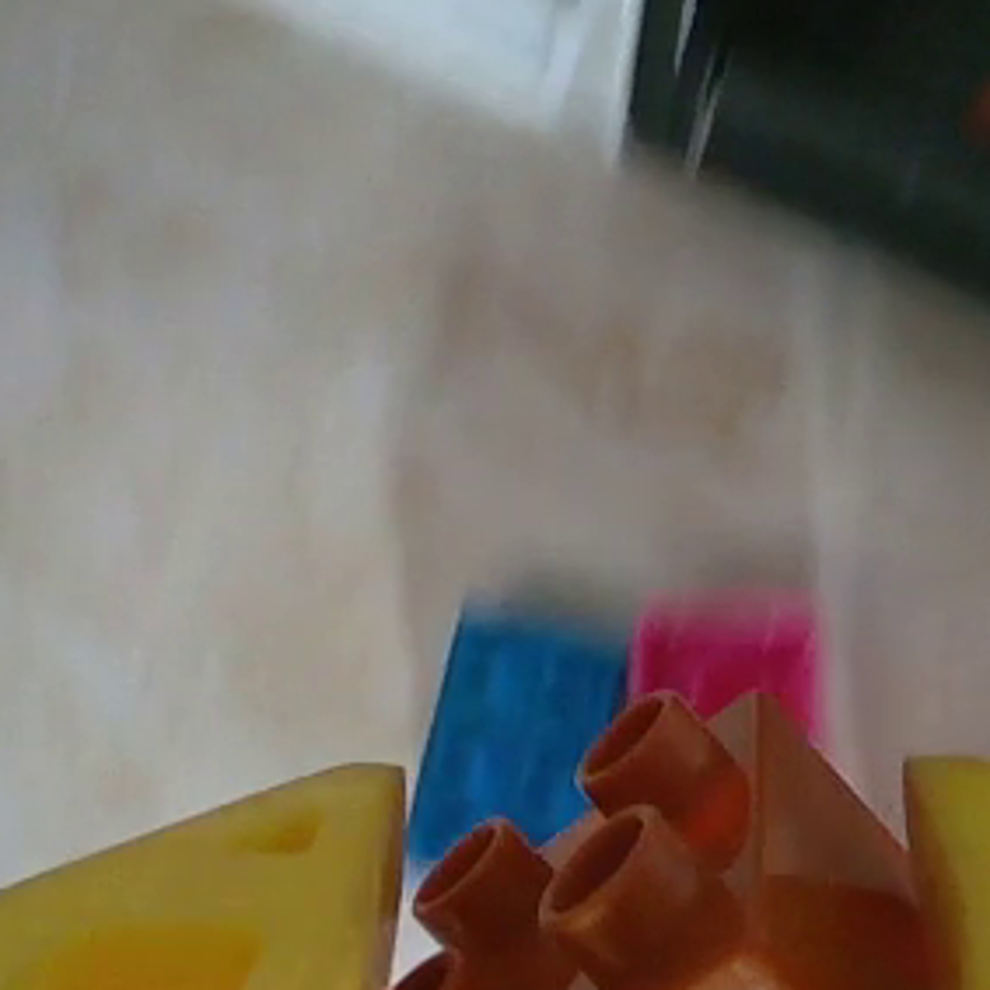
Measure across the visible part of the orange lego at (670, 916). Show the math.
True size ≈ 2.6 cm
Edges: (421, 916), (918, 916)
Apparent size = 918 - 421 = 497 px
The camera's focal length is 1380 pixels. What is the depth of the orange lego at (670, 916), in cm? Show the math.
Distance from the camera = focal length * true size / apparent size = 1380 * 2.6 / 497 = 7.2 cm
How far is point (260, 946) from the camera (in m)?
0.068
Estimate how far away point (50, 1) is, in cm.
33.3
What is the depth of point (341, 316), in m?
0.292
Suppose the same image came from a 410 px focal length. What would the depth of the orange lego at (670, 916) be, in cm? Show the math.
Distance from the camera = focal length * true size / apparent size = 410 * 2.6 / 497 = 2.1 cm
